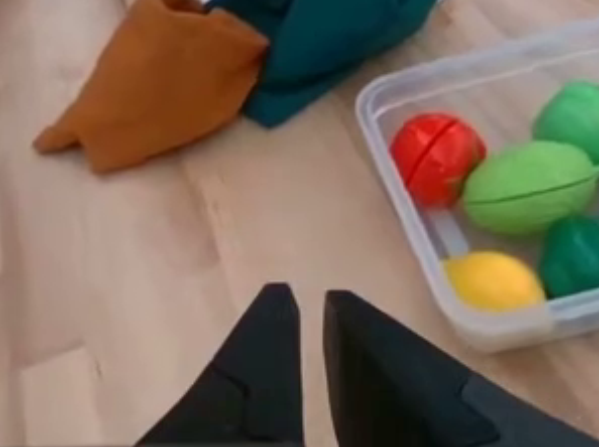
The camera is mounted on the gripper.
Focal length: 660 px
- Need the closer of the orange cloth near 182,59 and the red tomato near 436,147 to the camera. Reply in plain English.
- Comparing the orange cloth near 182,59 with the red tomato near 436,147, the nearer to the camera is the red tomato.
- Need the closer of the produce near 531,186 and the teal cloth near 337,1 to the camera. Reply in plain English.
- Comparing the produce near 531,186 with the teal cloth near 337,1, the nearer to the camera is the produce.
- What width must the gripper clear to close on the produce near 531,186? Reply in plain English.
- The real width of the produce near 531,186 is roughly 4.4 centimetres.
